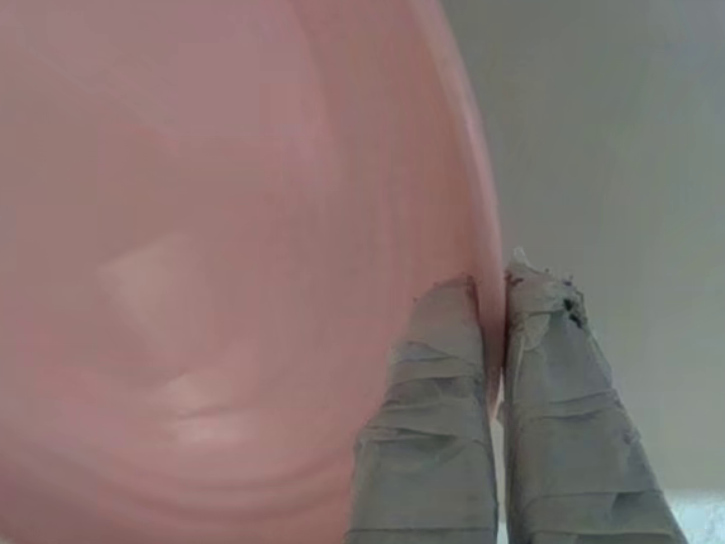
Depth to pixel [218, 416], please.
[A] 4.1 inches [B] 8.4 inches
B
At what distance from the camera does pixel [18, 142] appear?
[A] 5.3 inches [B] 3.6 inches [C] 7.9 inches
C
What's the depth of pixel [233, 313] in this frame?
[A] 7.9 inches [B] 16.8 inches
A
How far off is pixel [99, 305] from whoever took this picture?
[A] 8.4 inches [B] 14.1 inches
A
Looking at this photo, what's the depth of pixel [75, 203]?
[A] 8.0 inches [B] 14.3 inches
A
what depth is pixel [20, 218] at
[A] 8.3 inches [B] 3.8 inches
A
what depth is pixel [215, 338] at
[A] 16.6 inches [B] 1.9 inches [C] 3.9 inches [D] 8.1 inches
D
